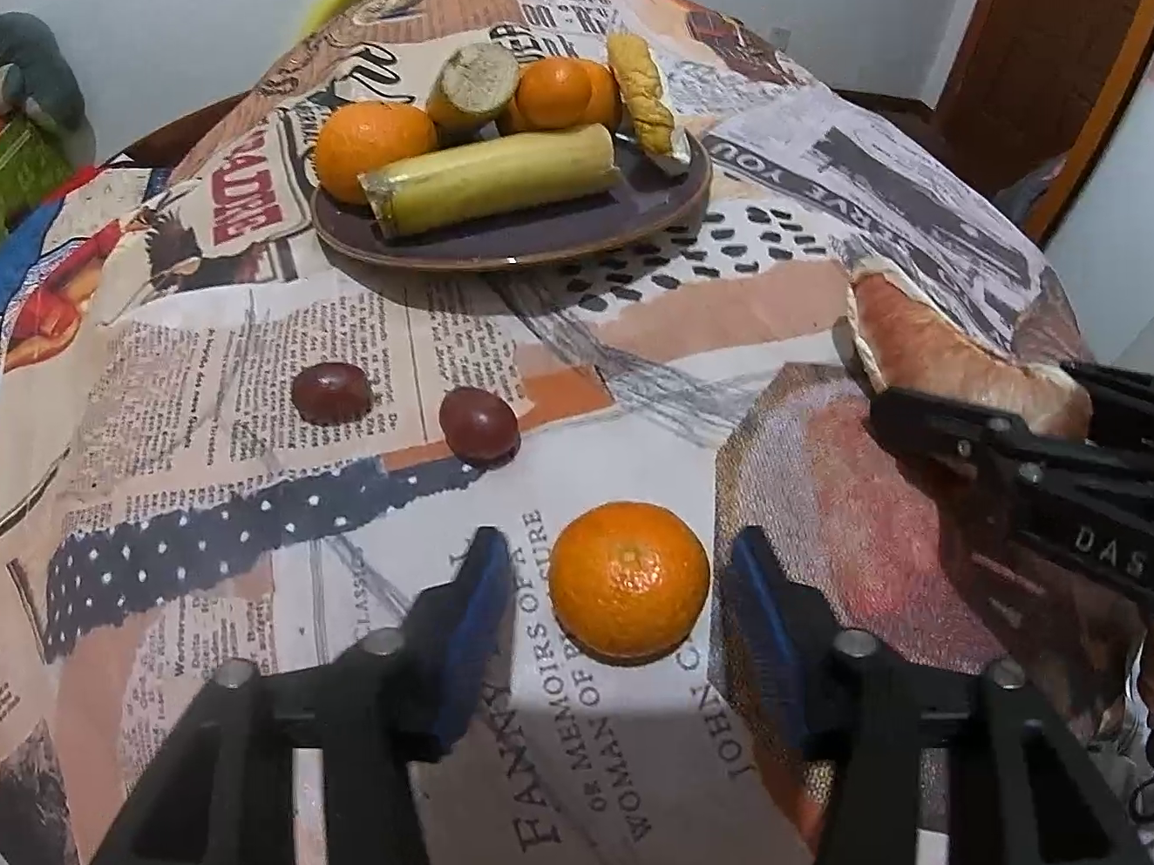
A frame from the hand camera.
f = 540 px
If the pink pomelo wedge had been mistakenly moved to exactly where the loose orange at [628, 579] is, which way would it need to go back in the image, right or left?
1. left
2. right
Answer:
2. right
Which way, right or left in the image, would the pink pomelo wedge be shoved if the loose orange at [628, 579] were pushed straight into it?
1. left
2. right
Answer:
2. right
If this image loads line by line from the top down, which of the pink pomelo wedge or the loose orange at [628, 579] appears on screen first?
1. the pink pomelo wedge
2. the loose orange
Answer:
1. the pink pomelo wedge
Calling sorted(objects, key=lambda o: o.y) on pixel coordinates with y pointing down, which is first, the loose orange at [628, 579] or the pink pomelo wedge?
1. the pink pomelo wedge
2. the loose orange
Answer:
1. the pink pomelo wedge
